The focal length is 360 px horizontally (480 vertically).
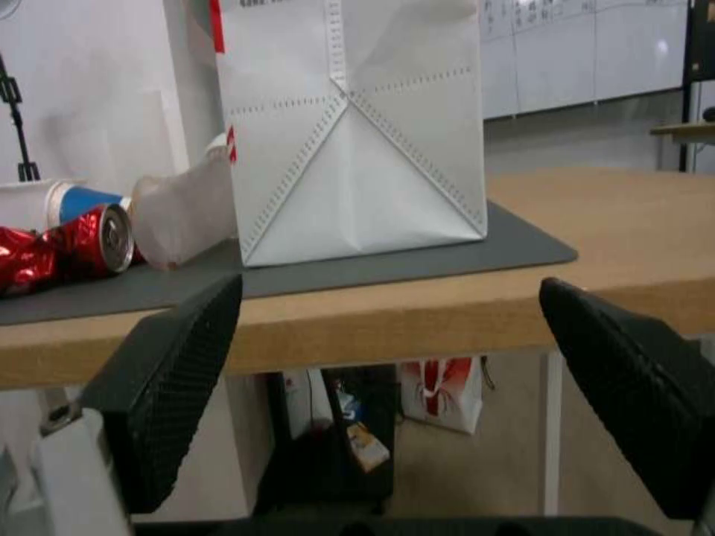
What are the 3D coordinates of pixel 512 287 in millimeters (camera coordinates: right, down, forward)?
(73, 6, 173)

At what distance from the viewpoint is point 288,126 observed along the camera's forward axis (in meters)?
0.273

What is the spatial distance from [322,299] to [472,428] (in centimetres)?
129.9

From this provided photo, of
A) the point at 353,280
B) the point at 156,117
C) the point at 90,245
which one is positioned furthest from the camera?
the point at 156,117

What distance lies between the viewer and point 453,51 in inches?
9.64

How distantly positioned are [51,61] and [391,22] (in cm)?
101.4

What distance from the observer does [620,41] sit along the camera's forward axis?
2238 mm

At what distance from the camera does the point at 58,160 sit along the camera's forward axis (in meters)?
0.911

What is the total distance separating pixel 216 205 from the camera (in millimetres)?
381

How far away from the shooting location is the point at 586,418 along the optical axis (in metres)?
1.311

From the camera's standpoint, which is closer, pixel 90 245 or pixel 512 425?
pixel 90 245

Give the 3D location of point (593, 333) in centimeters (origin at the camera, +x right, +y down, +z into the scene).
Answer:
(6.3, 1.3, 9.7)

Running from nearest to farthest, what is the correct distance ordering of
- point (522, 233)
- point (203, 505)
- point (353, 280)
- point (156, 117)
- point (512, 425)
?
point (353, 280) < point (522, 233) < point (156, 117) < point (203, 505) < point (512, 425)

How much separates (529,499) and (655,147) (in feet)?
8.484

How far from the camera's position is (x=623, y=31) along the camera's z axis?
2226 mm

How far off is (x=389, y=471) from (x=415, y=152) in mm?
999

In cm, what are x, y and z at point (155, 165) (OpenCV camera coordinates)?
(-47.3, -18.2, 83.7)

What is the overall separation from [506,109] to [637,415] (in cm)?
261.2

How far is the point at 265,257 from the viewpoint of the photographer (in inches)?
11.32

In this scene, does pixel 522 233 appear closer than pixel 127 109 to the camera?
Yes

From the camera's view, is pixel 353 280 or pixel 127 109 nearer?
pixel 353 280

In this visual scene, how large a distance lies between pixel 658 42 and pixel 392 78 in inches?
111.77

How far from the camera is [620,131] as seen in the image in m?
2.662
